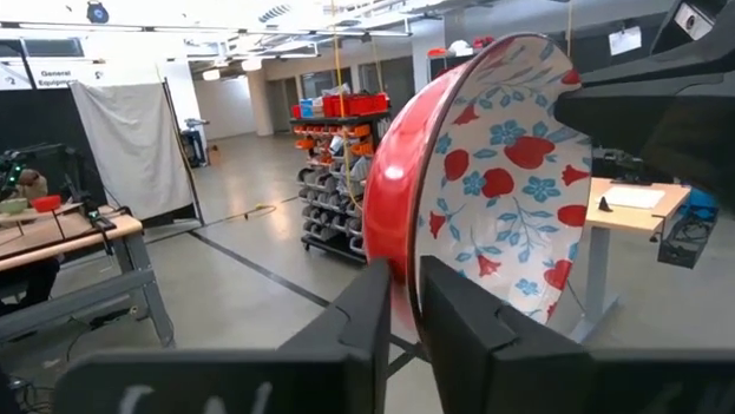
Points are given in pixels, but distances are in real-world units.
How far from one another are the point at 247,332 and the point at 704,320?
2766mm

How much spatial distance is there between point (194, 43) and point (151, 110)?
1.65 m

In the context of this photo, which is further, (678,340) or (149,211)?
(149,211)

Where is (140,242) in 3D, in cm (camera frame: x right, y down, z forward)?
(-131.3, 20.5, 221.4)

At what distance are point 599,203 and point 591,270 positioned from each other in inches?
16.75

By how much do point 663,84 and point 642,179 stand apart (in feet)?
8.09

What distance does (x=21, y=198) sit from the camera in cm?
205.1

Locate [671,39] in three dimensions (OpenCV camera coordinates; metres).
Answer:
(0.169, -0.093, 0.209)

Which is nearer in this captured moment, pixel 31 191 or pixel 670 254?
pixel 670 254

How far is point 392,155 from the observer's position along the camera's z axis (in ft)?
0.35

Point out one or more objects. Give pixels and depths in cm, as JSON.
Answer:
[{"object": "hanging grey curtain", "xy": [128, 143], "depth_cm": 419.3}]

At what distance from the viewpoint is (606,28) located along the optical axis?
14.061 feet

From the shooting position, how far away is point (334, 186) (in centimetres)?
318.1

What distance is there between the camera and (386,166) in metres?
0.11

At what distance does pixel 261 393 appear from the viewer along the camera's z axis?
35 mm

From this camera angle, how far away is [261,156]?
6.45m

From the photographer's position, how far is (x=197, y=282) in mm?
3279
